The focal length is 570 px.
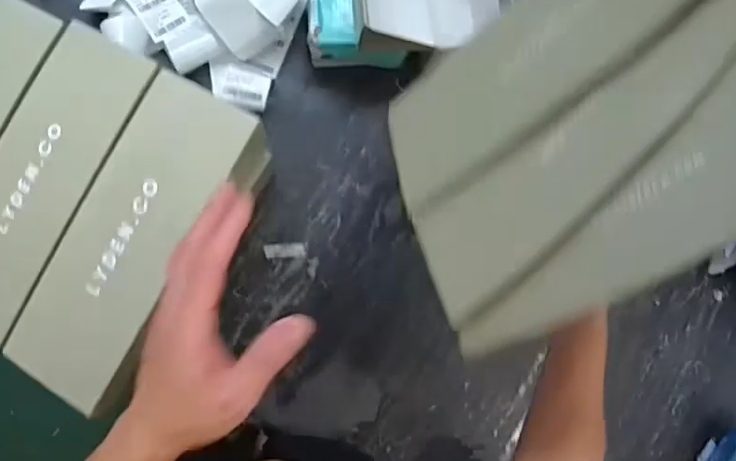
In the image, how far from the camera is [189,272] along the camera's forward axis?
13.46 inches

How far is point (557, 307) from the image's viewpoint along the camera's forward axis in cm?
34.4

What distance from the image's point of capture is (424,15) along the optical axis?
27.56 inches

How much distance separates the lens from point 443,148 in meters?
0.392

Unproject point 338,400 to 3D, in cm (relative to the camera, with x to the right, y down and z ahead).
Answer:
(-3.2, 23.6, 77.3)

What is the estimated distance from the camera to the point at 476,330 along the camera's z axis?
37.5cm

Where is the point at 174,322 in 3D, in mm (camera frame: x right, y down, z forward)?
(-117, 59, 337)

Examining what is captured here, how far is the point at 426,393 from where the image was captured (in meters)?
0.797

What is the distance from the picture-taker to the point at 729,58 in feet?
0.824

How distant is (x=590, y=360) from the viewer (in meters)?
0.493

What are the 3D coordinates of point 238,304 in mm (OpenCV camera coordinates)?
(-174, 103, 765)

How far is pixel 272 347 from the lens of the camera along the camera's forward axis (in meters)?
0.328
